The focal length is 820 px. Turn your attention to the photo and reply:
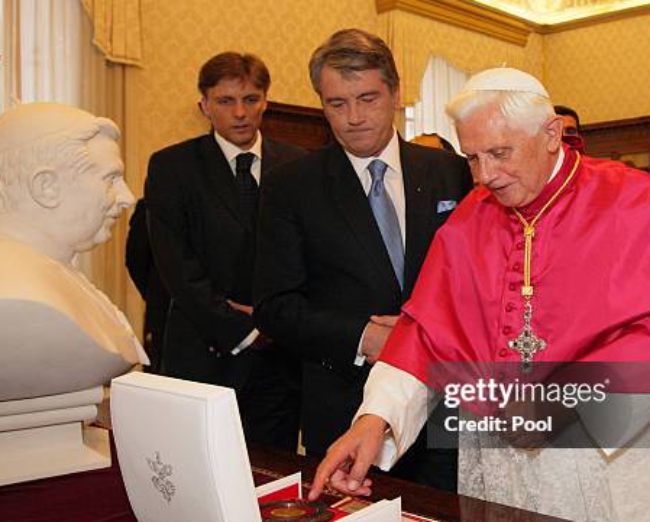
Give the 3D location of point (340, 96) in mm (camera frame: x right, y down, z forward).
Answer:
(46, -468, 2345)

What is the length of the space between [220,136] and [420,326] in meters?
1.56

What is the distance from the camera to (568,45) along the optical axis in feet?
46.0

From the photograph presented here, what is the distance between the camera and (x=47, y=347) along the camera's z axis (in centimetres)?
185

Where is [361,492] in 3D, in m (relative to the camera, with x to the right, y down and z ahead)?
(0.07, 0.44, 1.55)

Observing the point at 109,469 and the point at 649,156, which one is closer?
the point at 109,469

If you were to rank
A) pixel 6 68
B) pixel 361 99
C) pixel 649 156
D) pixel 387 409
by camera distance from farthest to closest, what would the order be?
pixel 649 156 → pixel 6 68 → pixel 361 99 → pixel 387 409

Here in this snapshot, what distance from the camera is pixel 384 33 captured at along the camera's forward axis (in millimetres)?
10885

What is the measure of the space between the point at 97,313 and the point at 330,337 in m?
0.63

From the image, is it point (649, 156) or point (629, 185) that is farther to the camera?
point (649, 156)

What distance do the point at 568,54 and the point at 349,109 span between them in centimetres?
1277

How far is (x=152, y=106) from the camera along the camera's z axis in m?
8.09

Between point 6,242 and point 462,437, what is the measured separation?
1.23 meters

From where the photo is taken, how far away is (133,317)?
7.74 metres

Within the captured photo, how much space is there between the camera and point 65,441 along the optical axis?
6.35 feet

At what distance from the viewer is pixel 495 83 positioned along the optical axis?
1.91 m

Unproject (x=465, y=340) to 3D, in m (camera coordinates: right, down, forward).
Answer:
(0.35, 0.20, 2.02)

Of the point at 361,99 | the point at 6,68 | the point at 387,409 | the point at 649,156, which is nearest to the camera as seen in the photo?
the point at 387,409

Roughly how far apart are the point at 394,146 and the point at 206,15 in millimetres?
6615

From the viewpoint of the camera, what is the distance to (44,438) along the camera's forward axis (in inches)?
75.4

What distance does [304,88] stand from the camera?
972 cm

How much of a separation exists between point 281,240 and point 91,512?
1095mm
